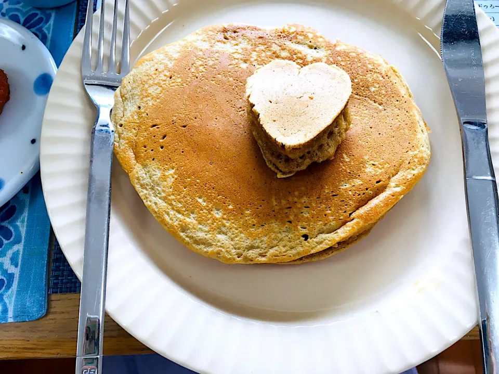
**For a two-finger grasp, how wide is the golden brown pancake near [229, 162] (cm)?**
17 cm

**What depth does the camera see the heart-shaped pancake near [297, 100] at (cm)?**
28 cm

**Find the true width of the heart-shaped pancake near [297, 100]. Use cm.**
5 cm

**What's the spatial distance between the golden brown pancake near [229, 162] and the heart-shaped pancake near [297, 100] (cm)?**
5 cm

